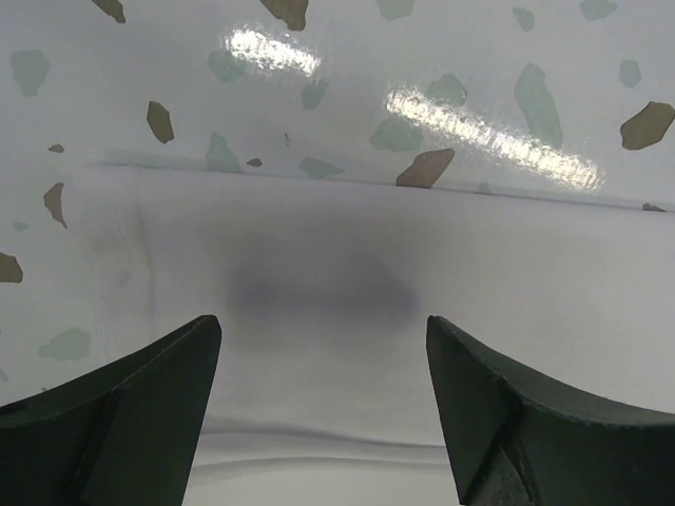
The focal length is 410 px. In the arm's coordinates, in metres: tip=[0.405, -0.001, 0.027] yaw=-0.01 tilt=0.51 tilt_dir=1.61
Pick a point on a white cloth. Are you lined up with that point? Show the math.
White cloth: pixel (322, 276)
Going straight down, the gripper lands at: (324, 303)
Error right in the image ≈ -0.001 m
Error up in the image ≈ 0.011 m
Image right, in the arm's axes = (cos(yaw), sin(yaw)) = (cos(-0.01), sin(-0.01)) = (1.000, -0.010)
Image up, in the arm's axes = (-sin(yaw), cos(yaw)) = (0.010, 1.000)
Move = error right × image right + error up × image up = -0.001 × (1.000, -0.010) + 0.011 × (0.010, 1.000) = (-0.001, 0.011) m
Goal = tip + move = (0.405, -0.001) + (-0.001, 0.011) = (0.404, 0.010) m
Distance to move = √((-0.001)² + 0.011²) = 0.011 m
Lined up (within 0.02 m)? 0.011 < 0.02, so yes
